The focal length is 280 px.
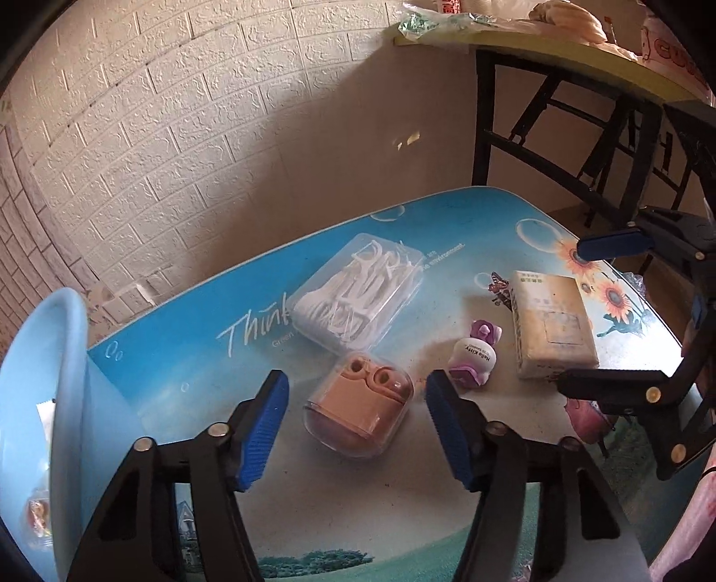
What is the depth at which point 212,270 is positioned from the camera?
65.9cm

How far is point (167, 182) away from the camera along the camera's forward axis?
0.453 meters

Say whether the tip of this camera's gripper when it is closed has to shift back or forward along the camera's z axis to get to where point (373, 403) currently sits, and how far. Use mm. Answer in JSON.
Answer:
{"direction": "back", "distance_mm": 22}

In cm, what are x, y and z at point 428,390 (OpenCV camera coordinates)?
(3.1, 3.7, 11.2)

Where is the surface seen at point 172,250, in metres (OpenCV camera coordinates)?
(-0.466, -0.133, 0.571)

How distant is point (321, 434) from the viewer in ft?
0.344

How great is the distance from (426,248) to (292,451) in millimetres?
168

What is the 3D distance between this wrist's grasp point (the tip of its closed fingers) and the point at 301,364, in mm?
40

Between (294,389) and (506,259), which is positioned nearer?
(294,389)

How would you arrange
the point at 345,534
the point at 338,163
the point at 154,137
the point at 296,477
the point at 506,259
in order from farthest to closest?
the point at 338,163
the point at 154,137
the point at 506,259
the point at 296,477
the point at 345,534

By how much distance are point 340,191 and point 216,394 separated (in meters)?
0.593

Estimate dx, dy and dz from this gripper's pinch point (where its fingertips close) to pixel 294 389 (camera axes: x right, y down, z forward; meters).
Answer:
(-0.035, 0.013, 0.015)

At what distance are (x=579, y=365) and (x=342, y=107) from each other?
610mm

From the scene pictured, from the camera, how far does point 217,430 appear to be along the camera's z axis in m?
0.072

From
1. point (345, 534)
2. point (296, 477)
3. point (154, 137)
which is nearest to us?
point (345, 534)

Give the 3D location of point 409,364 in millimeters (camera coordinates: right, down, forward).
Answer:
(28, 33, 145)

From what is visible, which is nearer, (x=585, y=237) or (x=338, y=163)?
(x=585, y=237)

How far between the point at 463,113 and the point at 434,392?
74.9 centimetres

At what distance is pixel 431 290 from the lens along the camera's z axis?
0.582 ft

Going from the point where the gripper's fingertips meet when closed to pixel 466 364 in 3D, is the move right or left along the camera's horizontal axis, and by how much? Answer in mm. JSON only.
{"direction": "right", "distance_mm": 53}

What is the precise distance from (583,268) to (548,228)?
55mm

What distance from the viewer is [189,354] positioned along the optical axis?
6.74 inches

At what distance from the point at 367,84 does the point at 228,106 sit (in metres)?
0.297

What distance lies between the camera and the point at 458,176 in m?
0.707

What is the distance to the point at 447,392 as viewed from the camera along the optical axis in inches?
3.77

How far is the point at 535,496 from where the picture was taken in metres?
0.085
